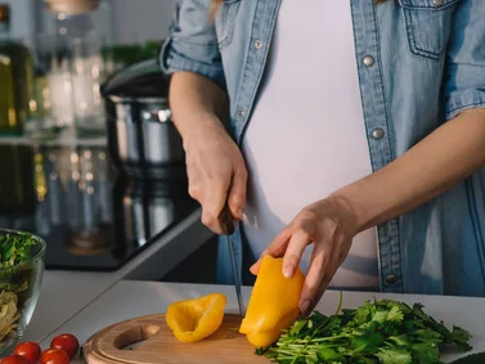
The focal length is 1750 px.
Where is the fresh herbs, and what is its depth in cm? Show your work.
Location: (367, 338)
Opposite edges: (256, 351), (467, 333)
Size in pixels = √((467 - 256)² + (351 - 333)²) = 212 px
Real size ≈ 25.6 cm
Depth = focal length · real size / size in pixels = 1750 · 25.6 / 212 = 211.3 cm
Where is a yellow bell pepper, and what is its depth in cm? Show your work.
Location: (272, 302)
Opposite edges: (259, 347), (282, 259)
Size in pixels = √((282 - 259)² + (347 - 259)²) = 91 px
Real size ≈ 11.2 cm
Depth = focal length · real size / size in pixels = 1750 · 11.2 / 91 = 215.4 cm
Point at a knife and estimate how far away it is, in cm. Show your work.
Location: (234, 268)
Opposite edges: (225, 205), (243, 317)
Size in pixels = √((243 - 225)² + (317 - 205)²) = 113 px
Real size ≈ 15.5 cm
Depth = focal length · real size / size in pixels = 1750 · 15.5 / 113 = 240.0 cm
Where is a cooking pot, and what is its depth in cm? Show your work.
Location: (142, 122)
Opposite edges: (128, 68), (157, 178)
Size in pixels = √((157 - 128)² + (178 - 68)²) = 114 px
Real size ≈ 19.4 cm
Depth = focal length · real size / size in pixels = 1750 · 19.4 / 114 = 297.8 cm
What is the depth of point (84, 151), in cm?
333.0
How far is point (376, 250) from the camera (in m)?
2.572
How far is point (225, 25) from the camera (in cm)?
259.2
